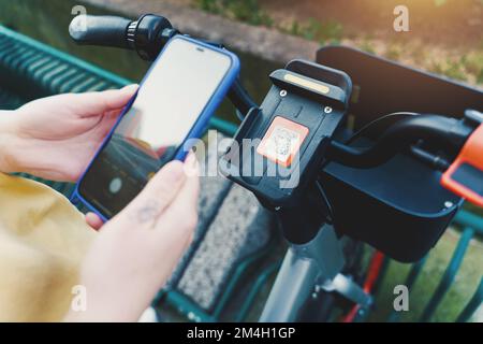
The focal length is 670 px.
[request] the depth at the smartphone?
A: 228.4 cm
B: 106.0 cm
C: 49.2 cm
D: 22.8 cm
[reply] C
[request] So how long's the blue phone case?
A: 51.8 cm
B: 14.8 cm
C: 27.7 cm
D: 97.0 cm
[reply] B
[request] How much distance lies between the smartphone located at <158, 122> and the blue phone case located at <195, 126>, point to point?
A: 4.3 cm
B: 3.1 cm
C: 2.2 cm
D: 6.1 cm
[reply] A
